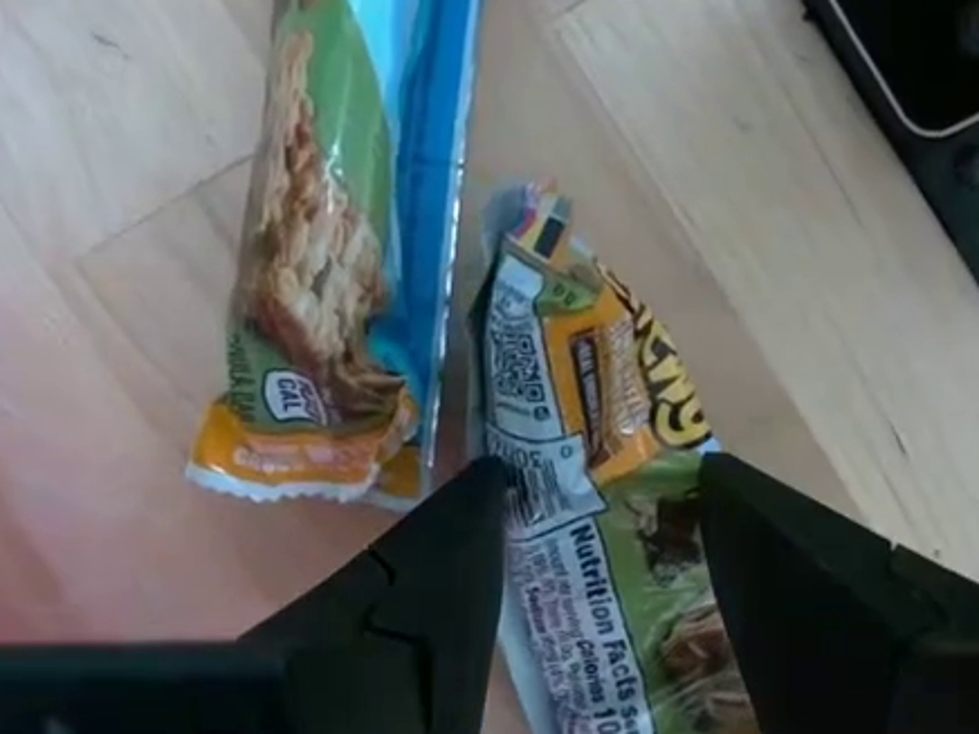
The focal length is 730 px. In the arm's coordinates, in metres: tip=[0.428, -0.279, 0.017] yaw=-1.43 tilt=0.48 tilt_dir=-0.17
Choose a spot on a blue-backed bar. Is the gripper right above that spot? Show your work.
Blue-backed bar: at (346, 207)
Going straight down, the gripper lands at: (598, 478)
Gap right in the image ≈ -0.036 m
Gap up in the image ≈ 0.037 m
Image right, in the arm's axes = (cos(yaw), sin(yaw)) = (cos(-1.43), sin(-1.43)) = (0.140, -0.990)
Image up, in the arm's axes = (-sin(yaw), cos(yaw)) = (0.990, 0.140)
Move = gap right · image right + gap up · image up = -0.036 · (0.140, -0.990) + 0.037 · (0.990, 0.140) = (0.032, 0.041) m
Target = tip + move = (0.428, -0.279) + (0.032, 0.041) = (0.460, -0.238) m
Length of the move = √(0.032² + 0.041²) = 0.052 m
Lined up (within 0.02 m)? 0.052 ≥ 0.02, so no
